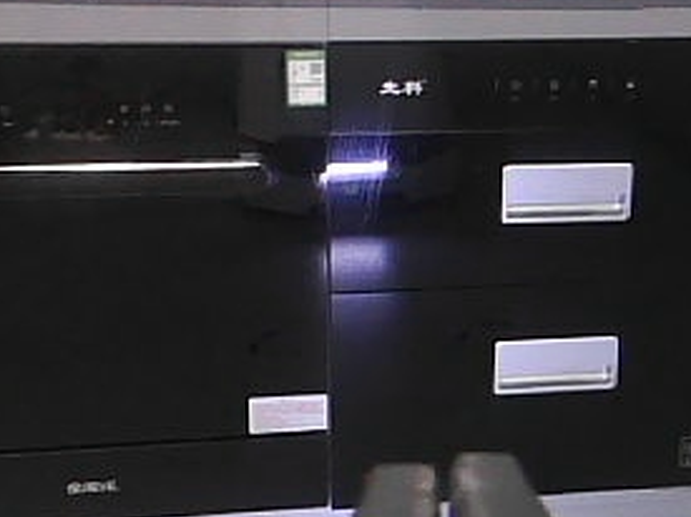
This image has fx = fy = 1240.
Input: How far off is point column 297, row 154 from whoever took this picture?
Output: 145.8 centimetres
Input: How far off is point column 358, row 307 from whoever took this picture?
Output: 154.7 centimetres
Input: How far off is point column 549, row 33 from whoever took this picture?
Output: 143.3 centimetres
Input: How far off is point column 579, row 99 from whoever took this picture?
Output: 146.8 centimetres
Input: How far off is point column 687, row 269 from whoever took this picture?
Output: 156.9 centimetres
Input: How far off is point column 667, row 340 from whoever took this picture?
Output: 160.7 centimetres
